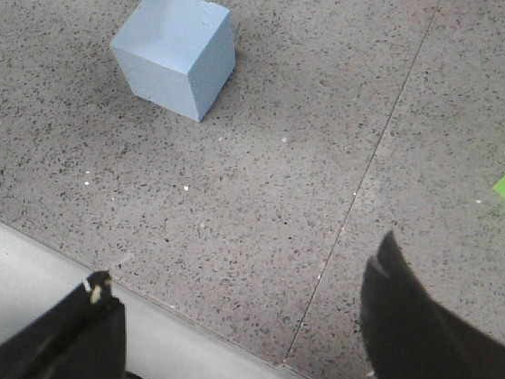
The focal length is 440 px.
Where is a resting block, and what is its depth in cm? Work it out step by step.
Position in the image: (173, 48)
Opposite edges: (123, 26), (230, 73)
Apparent size = √((230 − 123)² + (73 − 26)²) = 117 px
Real size ≈ 8.5 cm
Depth = focal length × real size ÷ apparent size = 440 × 8.5 ÷ 117 = 32.0 cm
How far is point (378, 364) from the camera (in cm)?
10.4
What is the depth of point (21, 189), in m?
0.328
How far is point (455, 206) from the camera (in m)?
0.296
